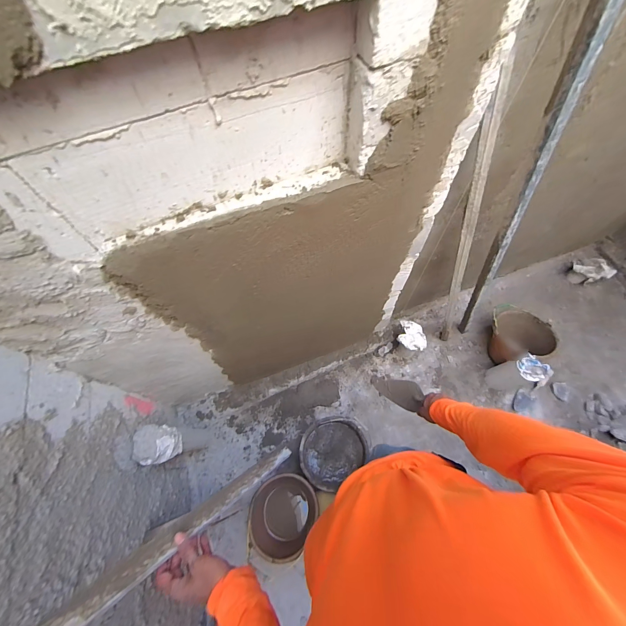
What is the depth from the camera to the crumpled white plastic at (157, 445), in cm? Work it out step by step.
Edges: (132, 445), (182, 445)
Real span parallel to the image plane ≈ 16.2 cm
Span in the image = 182 - 132 = 50 px
Focal length ≈ 290 px
Distance = focal length × real span / span in the image = 290 × 16.2 / 50 = 94.0 cm
